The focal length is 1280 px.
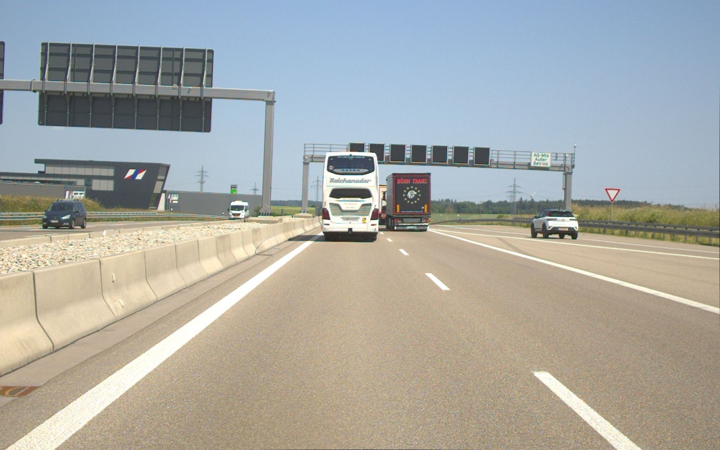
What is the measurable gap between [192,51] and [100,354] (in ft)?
176

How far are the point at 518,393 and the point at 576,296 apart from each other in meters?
12.4

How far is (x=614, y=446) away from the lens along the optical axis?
8492 mm

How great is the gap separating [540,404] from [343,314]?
872 cm

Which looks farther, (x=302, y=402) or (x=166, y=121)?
(x=166, y=121)

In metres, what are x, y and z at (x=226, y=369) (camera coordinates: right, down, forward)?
(-1.24, 1.40, 12.22)

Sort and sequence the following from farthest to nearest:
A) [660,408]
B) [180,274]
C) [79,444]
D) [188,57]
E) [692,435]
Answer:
1. [188,57]
2. [180,274]
3. [660,408]
4. [692,435]
5. [79,444]

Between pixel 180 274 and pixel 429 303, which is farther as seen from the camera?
pixel 180 274

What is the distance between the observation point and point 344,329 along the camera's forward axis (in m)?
16.3

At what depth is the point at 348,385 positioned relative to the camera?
1128cm

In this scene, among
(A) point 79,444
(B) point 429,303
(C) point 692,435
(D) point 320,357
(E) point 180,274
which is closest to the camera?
(A) point 79,444

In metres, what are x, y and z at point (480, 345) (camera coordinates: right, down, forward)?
(1.40, 1.41, 14.56)

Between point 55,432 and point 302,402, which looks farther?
point 302,402

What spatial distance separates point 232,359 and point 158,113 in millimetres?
53807

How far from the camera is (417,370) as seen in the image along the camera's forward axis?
12205mm

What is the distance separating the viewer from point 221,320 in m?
17.5

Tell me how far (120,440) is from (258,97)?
5702 cm

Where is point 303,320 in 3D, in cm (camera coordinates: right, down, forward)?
(-74, 137, 1769)

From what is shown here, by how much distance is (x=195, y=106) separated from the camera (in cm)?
6561

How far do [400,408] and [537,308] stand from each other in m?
10.3

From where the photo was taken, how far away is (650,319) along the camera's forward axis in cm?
1821

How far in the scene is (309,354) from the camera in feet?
44.6

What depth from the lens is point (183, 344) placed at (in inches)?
565
